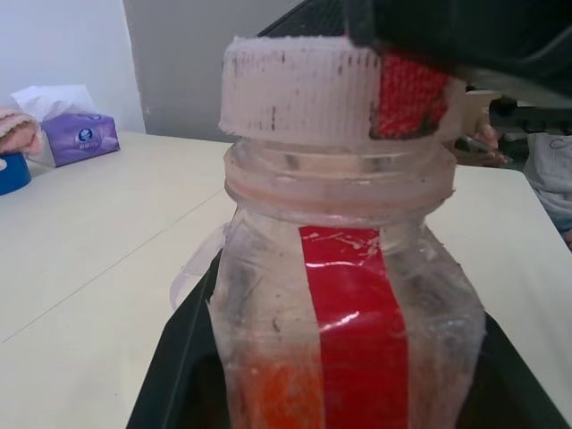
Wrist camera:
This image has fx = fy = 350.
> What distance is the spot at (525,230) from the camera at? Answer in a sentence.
The spot at (525,230) sits about 14.2 inches away.
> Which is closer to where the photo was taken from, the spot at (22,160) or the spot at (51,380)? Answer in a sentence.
The spot at (51,380) is the nearer one.
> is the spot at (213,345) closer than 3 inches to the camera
yes
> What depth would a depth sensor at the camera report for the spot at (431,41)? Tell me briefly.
2.1 inches from the camera.
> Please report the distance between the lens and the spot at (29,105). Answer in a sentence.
I'd estimate 21.7 inches.
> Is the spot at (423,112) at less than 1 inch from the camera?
no
